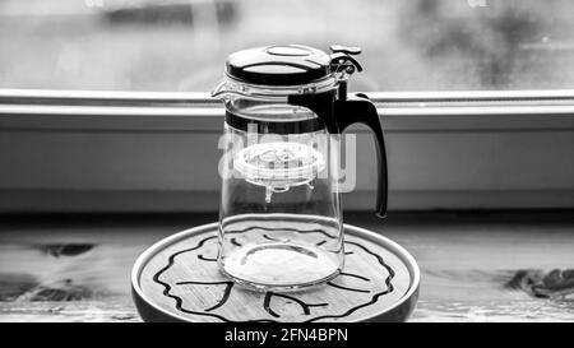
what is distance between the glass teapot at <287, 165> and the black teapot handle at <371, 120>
2.8 inches.
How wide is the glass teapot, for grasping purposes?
4.5 inches.
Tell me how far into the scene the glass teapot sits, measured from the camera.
37.1 inches.
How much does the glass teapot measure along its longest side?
6.9 inches.
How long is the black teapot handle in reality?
3.4 inches.
